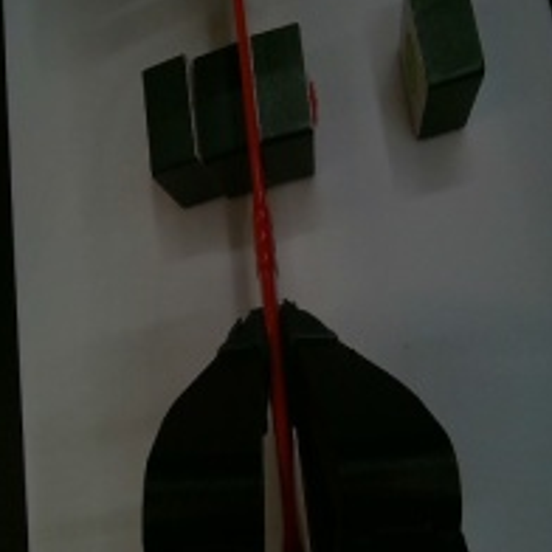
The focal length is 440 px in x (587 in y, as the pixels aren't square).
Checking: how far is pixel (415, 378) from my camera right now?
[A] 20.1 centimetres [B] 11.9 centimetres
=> [A] 20.1 centimetres
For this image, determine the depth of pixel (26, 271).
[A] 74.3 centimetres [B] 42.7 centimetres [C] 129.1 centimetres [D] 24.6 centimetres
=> [D] 24.6 centimetres
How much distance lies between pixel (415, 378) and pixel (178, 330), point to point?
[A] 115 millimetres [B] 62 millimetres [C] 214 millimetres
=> [A] 115 millimetres
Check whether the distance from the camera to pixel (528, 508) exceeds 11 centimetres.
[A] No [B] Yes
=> [B] Yes
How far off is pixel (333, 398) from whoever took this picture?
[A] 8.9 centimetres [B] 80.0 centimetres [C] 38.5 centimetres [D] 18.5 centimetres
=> [A] 8.9 centimetres
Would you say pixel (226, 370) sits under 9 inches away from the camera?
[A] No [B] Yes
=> [B] Yes
